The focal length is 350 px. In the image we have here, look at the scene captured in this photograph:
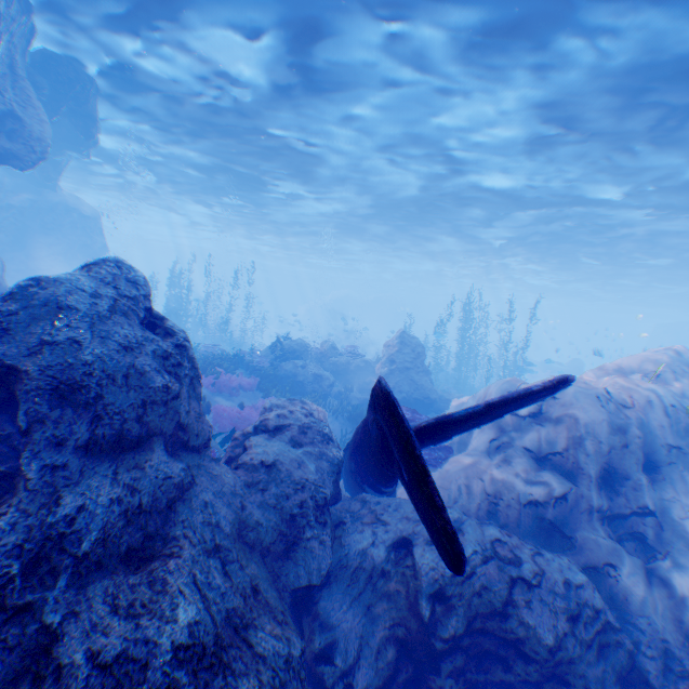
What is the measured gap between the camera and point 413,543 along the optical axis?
18.3 feet

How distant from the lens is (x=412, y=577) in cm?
520

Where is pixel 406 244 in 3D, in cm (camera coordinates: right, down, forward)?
(594, -958, 3325)

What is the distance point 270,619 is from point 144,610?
1330 millimetres

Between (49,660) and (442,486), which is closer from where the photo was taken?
(49,660)

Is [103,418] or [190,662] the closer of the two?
[190,662]

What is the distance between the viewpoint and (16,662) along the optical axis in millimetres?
2459

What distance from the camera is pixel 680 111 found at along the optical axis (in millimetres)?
10734

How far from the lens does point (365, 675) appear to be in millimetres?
4864

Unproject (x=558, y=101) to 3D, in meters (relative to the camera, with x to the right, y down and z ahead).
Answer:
(6.87, -7.81, 11.07)

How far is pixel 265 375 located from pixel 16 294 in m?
12.4

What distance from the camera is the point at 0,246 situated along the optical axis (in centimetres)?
1946

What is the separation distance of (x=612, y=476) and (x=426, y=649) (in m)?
5.24

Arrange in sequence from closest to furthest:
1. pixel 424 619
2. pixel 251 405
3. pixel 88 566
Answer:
1. pixel 88 566
2. pixel 424 619
3. pixel 251 405

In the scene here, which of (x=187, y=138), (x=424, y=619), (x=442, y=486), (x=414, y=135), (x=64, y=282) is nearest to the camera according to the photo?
(x=64, y=282)

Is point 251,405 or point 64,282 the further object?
point 251,405

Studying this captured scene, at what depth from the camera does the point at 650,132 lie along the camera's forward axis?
39.0 ft

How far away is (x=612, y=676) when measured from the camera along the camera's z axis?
199 inches

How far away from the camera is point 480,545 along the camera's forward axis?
17.6 feet

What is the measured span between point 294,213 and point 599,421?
26.2 metres

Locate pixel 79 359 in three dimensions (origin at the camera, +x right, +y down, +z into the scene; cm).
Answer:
(-300, 17, 392)

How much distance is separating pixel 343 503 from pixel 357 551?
1.32 metres

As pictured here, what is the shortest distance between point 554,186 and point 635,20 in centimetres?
945
